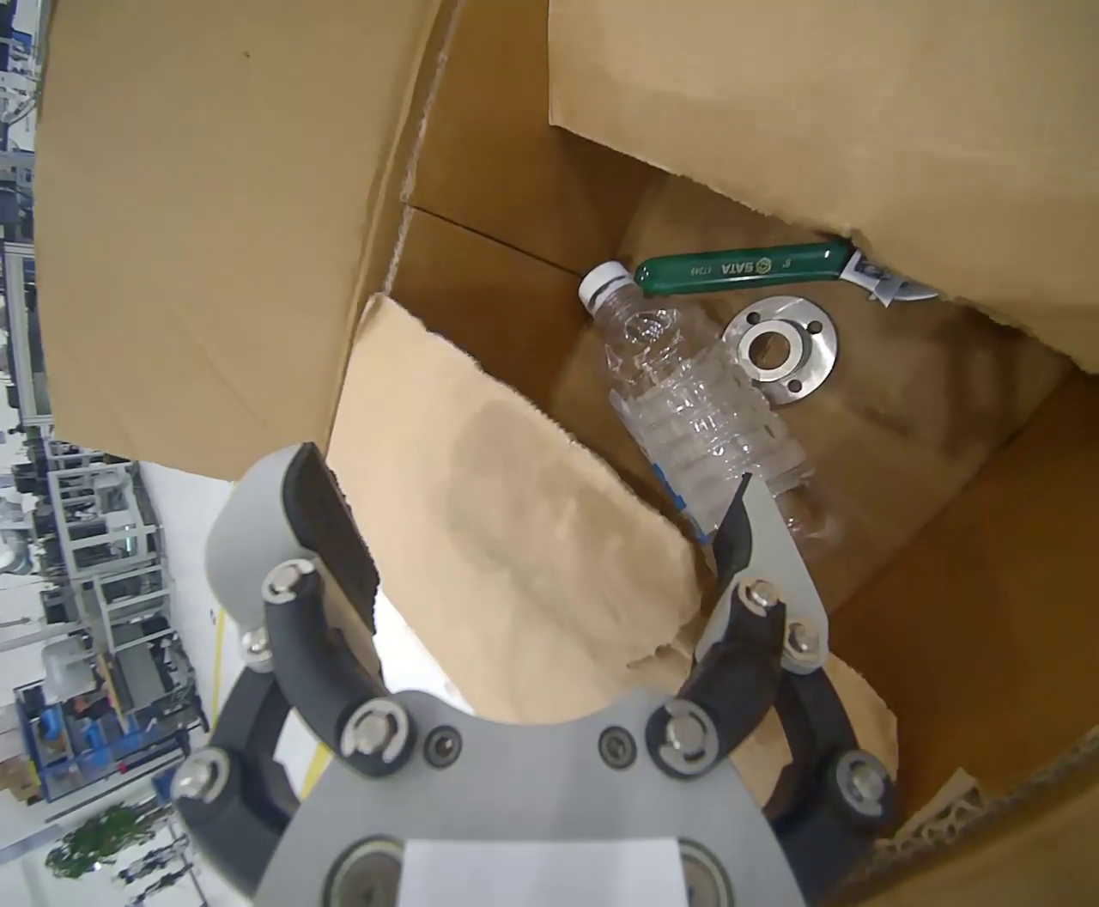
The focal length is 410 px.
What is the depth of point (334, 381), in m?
0.200
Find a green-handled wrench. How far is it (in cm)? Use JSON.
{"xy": [740, 267], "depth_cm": 21.3}
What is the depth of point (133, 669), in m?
3.769
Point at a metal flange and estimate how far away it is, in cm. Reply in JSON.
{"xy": [778, 347], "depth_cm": 21.7}
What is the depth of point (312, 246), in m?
0.171
